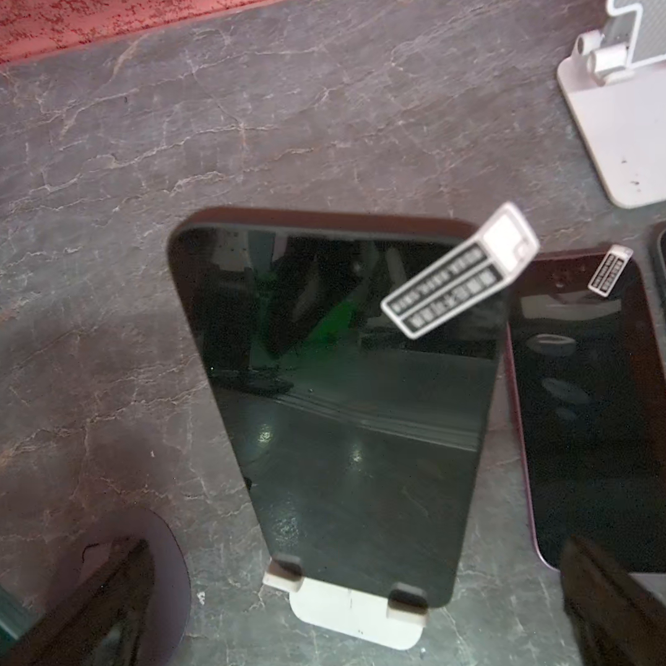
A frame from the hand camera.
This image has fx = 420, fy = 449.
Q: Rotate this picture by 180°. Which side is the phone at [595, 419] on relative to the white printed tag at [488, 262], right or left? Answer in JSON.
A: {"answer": "left"}
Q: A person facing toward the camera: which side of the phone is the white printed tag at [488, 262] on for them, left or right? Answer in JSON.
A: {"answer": "right"}
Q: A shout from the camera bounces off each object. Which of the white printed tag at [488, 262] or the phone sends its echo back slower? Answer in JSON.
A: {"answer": "the phone"}
